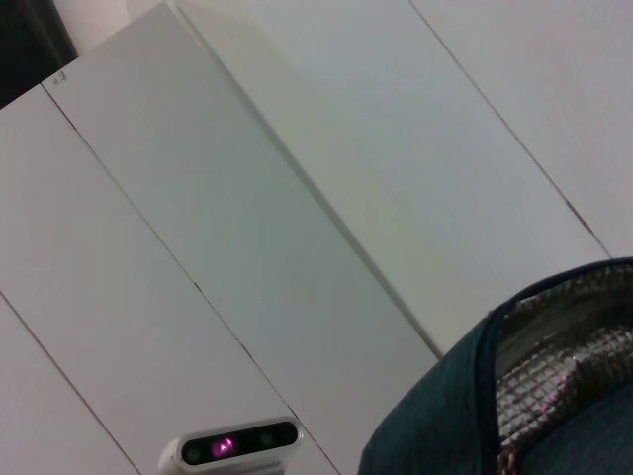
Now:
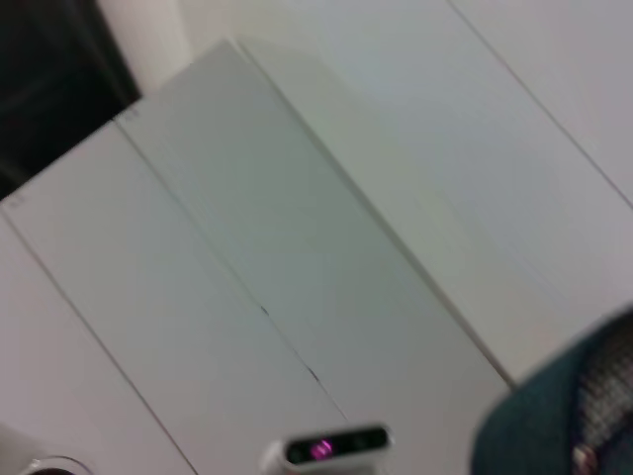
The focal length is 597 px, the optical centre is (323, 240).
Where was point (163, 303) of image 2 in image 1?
[92, 279]
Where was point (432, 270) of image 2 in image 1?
[372, 250]
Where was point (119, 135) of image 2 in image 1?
[47, 100]
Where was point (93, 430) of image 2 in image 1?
[16, 411]
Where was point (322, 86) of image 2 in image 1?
[262, 57]
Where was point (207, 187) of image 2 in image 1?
[140, 159]
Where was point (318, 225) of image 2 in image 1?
[258, 201]
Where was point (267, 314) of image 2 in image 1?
[203, 292]
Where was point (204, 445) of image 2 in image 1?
[134, 426]
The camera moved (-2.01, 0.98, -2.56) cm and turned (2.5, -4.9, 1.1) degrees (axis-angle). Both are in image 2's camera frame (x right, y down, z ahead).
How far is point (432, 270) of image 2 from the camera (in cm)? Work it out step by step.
In image 1: (372, 250)
Lens distortion: small
With the camera's turn undone = (372, 250) rotated by (-2.5, 4.9, -1.1) degrees = (424, 275)
Disparity in x = 424 − 432 = -8 px, too small to triangulate
Estimated depth ≈ 128.9 cm
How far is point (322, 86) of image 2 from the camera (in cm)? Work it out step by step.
In image 1: (262, 57)
Lens distortion: small
With the camera's turn undone = (262, 57) rotated by (-2.5, 4.9, -1.1) degrees = (311, 87)
Disparity in x = 311 − 322 = -11 px
Pixels from centre = 311 − 323 = -12 px
Depth = (focal length × move right − pixels from centre × move ahead) / disparity = (597 × (-2.01) − (-12) × (-2.56)) / (-11) = (-1199.97 − 30.72) / (-11) = -1230.69 / (-11) = 111.9 cm
